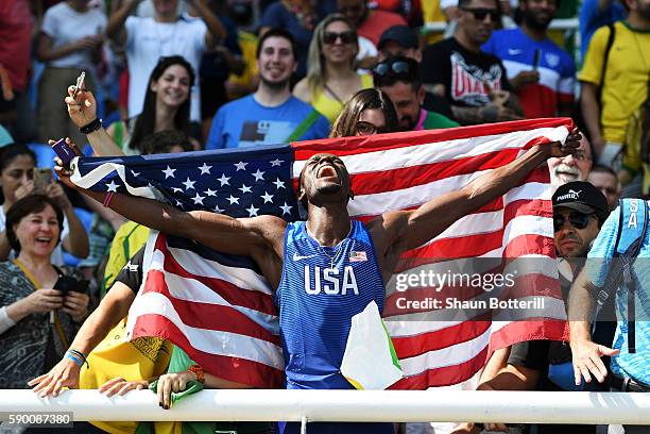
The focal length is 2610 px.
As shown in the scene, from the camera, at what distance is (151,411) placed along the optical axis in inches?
442

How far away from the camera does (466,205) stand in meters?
13.2

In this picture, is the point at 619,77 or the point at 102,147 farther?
the point at 619,77

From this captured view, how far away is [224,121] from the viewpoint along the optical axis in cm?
1889

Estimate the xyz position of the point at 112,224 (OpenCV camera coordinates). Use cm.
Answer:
(-150, 6, 1839)

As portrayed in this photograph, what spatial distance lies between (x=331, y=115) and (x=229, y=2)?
246 inches

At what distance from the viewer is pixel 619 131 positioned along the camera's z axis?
20.5m

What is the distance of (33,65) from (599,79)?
520cm

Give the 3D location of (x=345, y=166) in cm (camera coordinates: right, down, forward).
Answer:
(11, -26, 1356)

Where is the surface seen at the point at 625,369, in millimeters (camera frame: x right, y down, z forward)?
(1377, 700, 11984)

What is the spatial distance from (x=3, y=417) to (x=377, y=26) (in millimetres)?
10511

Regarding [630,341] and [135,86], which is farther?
[135,86]

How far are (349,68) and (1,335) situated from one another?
5116mm

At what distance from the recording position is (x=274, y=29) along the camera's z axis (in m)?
19.3

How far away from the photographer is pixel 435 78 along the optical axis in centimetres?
1925

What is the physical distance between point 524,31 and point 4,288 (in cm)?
714

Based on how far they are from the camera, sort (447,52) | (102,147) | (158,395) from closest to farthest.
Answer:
(158,395) < (102,147) < (447,52)

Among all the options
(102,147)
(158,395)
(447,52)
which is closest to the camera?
(158,395)

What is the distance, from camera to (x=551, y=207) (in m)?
13.3

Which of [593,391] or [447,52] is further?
[447,52]

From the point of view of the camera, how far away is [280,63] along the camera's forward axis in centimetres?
1883

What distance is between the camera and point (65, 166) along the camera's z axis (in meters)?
12.8

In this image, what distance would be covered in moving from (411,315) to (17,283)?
2.70 m
